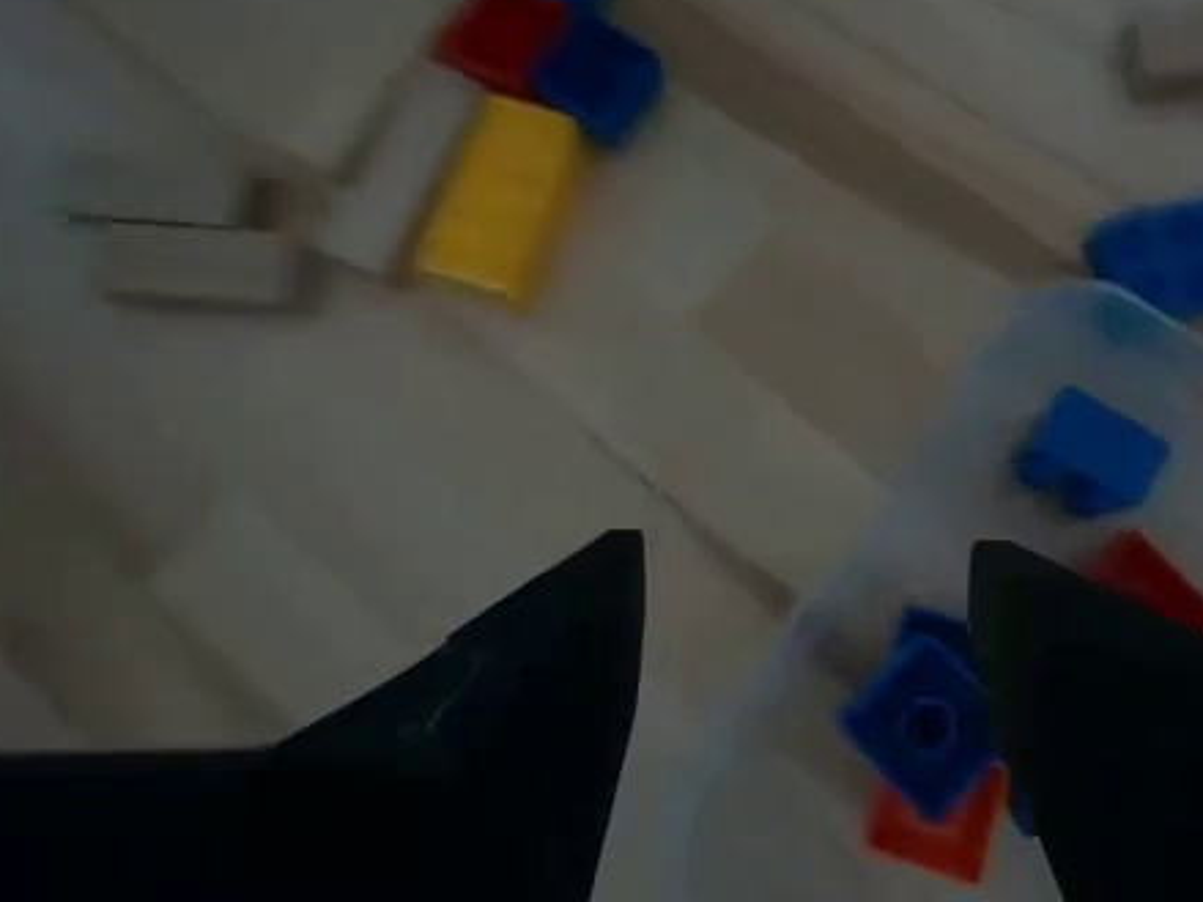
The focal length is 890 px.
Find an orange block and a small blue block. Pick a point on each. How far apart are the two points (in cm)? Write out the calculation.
Orange block: pixel (949, 845), depth ≈ 23.2 cm
Small blue block: pixel (1089, 459), depth ≈ 23.6 cm
Difference in the image plane ≈ 10.8 cm
Depth difference = 23.6 - 23.2 = 0.4 cm
Distance = √(difference in the image plane² + depth difference²) = √(10.8² + 0.4²) = 10.8 cm
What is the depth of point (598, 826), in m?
0.09
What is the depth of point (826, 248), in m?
0.29
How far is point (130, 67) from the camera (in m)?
0.34
